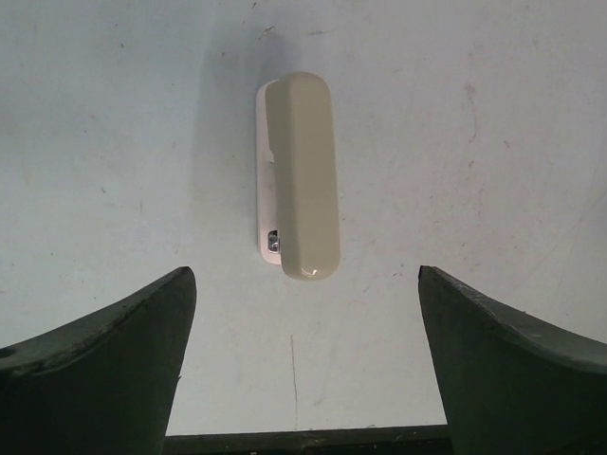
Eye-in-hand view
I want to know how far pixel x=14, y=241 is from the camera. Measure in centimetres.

I'd estimate 20.0cm.

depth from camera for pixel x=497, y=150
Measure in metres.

It's about 0.309m away.

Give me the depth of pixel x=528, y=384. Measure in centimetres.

I'd estimate 7.4cm.

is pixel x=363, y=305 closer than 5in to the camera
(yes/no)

No.

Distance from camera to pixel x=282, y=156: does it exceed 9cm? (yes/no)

Yes.

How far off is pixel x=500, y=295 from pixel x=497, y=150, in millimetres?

Somewhere around 125mm.

